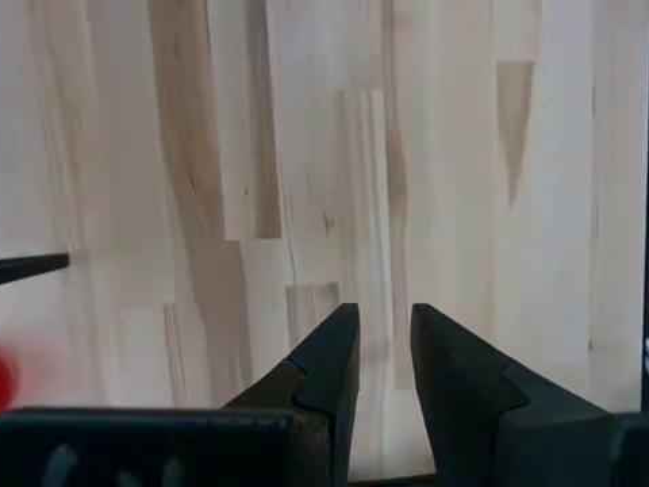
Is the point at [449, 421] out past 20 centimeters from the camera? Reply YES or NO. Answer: NO.
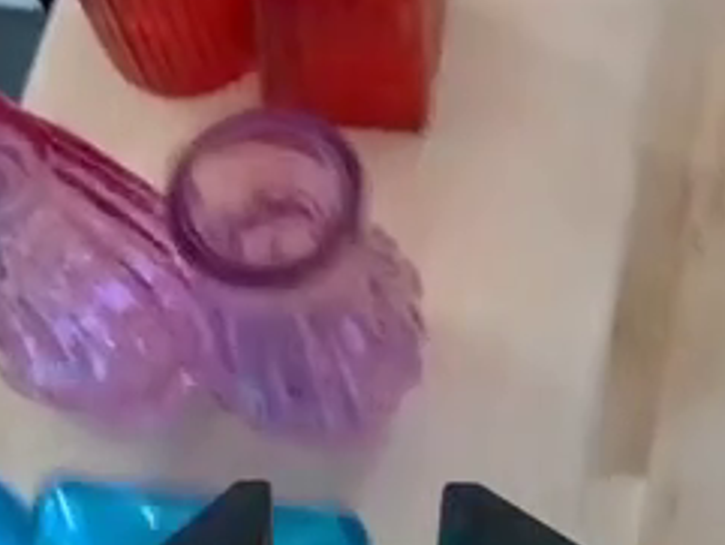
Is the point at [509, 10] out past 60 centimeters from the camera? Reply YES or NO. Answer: NO.
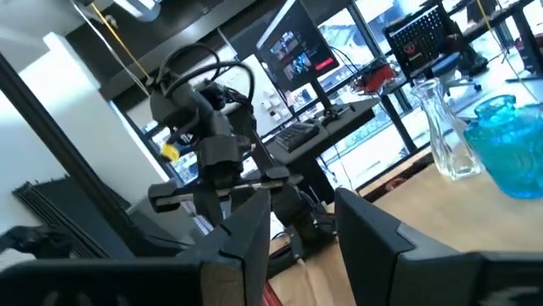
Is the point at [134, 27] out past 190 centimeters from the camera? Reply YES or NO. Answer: YES.
